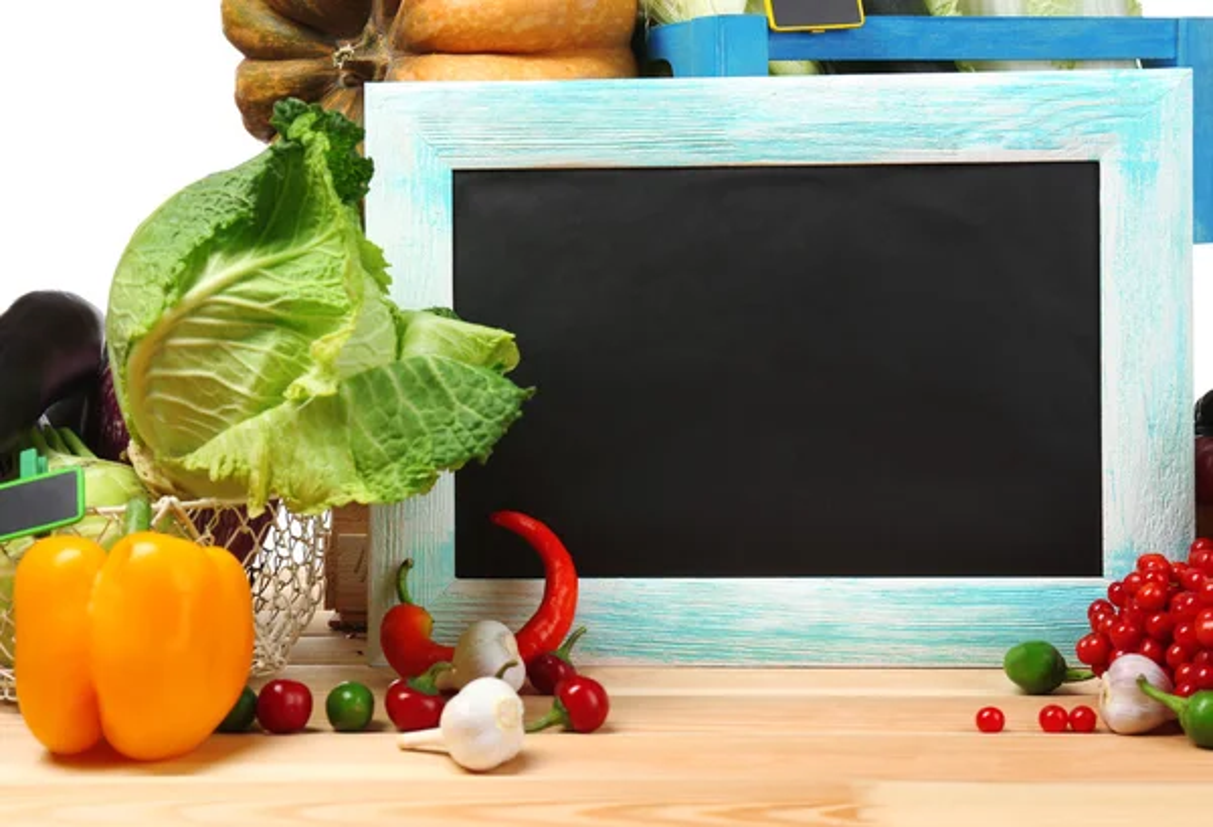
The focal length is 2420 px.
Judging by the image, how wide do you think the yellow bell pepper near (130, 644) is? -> 90 mm
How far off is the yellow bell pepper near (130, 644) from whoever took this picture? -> 912 mm
